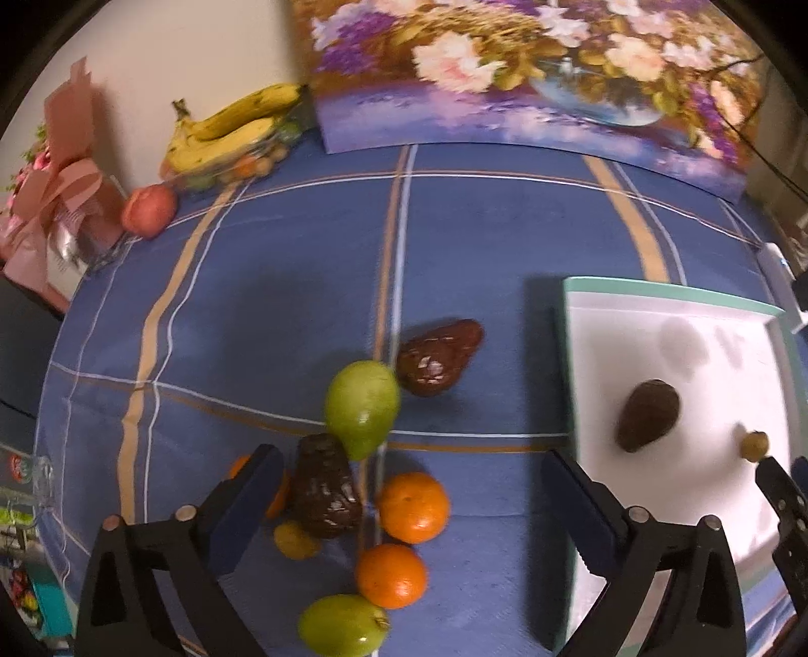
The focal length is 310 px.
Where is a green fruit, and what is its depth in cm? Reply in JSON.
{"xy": [363, 397], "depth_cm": 14.8}
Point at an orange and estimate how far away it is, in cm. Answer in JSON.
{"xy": [391, 575], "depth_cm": 11.8}
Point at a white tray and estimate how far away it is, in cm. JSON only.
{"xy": [674, 320], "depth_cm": 17.0}
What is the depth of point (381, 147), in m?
0.289
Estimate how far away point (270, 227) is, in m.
0.251
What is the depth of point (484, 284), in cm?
19.9
